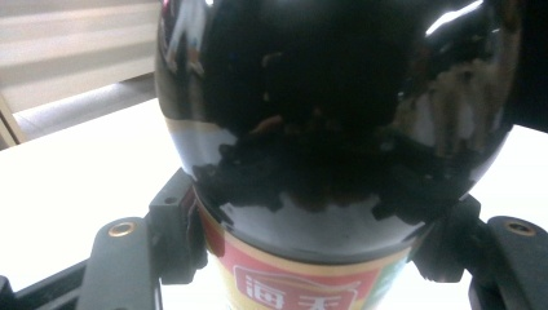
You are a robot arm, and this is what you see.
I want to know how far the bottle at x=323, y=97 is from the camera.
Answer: 0.041 meters.
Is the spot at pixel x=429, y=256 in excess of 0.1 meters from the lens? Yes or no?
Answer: No.
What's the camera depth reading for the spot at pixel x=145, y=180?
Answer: 0.244 meters.
